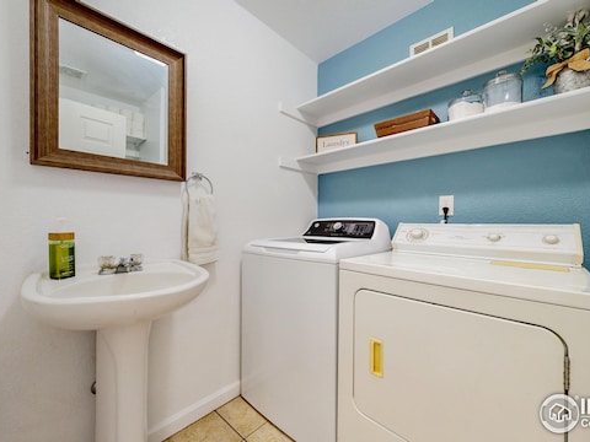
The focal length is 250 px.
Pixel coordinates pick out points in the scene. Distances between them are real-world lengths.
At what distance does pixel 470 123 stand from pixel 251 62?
135 cm

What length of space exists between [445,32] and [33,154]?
6.88ft

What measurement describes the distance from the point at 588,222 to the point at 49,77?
7.45 feet

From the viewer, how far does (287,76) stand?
189 centimetres

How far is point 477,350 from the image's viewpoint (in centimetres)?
74

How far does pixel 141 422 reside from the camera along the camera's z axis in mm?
976

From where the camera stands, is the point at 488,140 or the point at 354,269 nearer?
the point at 354,269

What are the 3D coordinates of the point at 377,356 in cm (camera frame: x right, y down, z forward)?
(32, 52, 96)

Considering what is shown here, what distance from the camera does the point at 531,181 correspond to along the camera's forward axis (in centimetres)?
122

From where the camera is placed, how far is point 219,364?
150 centimetres

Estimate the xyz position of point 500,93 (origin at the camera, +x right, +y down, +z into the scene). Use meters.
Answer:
(0.97, -0.60, 1.17)

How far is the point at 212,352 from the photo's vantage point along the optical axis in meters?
1.47

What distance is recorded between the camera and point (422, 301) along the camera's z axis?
848 mm

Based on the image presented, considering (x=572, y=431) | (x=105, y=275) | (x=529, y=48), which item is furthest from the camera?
(x=529, y=48)

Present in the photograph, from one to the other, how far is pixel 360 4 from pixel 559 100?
4.00 ft

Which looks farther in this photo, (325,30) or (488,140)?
(325,30)

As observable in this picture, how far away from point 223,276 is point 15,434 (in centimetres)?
94

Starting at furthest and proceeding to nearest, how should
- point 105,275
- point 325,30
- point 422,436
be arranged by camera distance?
point 325,30, point 105,275, point 422,436

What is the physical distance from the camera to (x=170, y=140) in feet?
4.17

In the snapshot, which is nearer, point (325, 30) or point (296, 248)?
point (296, 248)

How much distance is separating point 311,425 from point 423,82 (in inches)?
77.6

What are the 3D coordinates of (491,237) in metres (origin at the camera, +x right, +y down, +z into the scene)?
(0.92, 0.08, 1.17)

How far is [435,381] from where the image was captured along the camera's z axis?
2.68 ft
